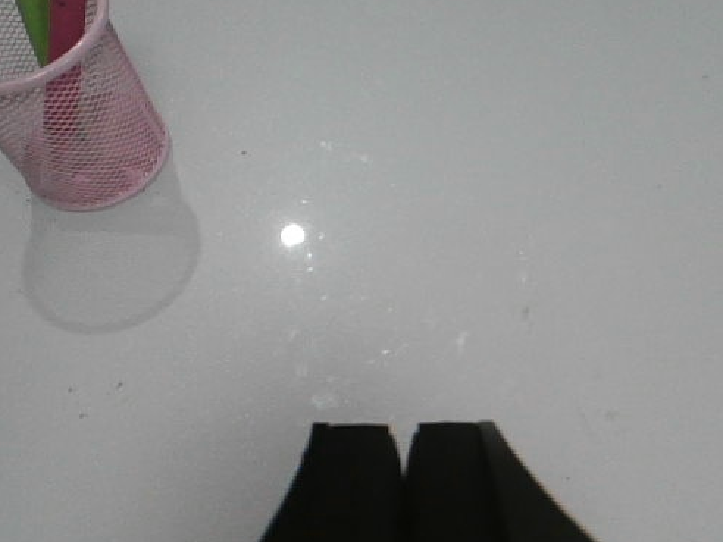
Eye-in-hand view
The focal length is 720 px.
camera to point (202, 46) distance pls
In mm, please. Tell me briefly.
Depth: 462 millimeters.

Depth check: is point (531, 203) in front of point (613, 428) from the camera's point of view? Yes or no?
No.

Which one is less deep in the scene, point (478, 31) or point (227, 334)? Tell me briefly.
Point (227, 334), it seems.

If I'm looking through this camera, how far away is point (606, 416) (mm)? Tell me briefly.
Depth: 325 millimeters.

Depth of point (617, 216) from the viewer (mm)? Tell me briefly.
Somewhere near 375 millimeters.

